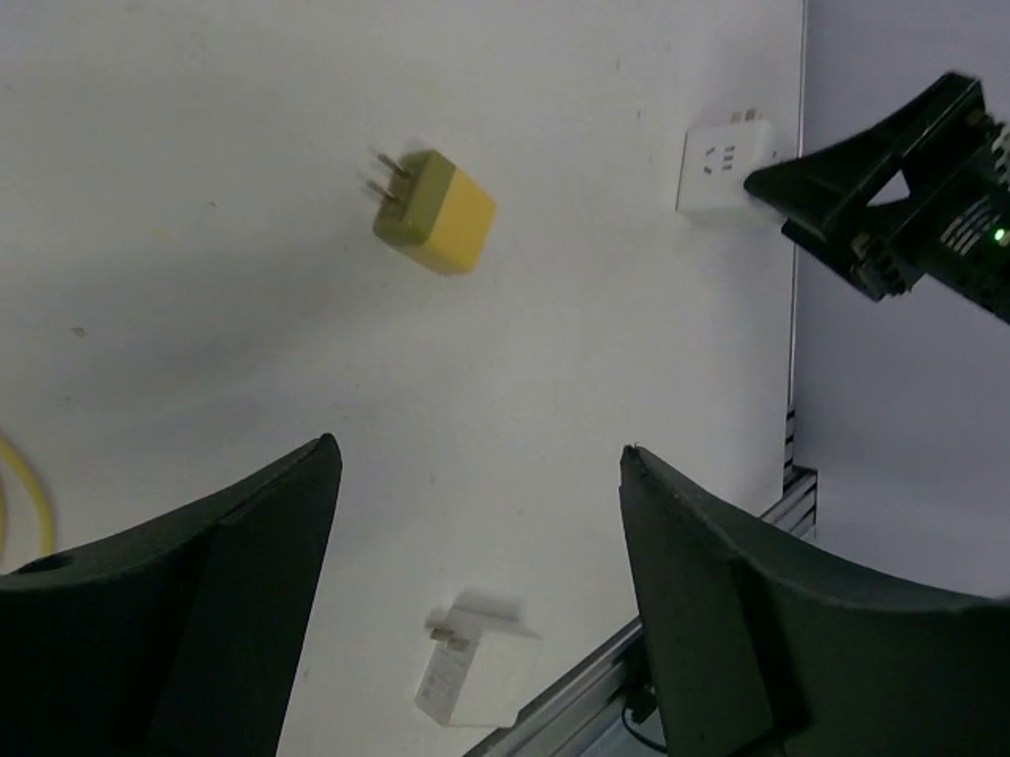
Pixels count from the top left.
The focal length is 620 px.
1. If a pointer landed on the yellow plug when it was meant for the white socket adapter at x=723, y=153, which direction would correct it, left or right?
right
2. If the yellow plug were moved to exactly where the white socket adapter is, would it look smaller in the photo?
yes
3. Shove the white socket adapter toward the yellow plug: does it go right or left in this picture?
left
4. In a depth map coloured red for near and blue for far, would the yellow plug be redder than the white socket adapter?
yes
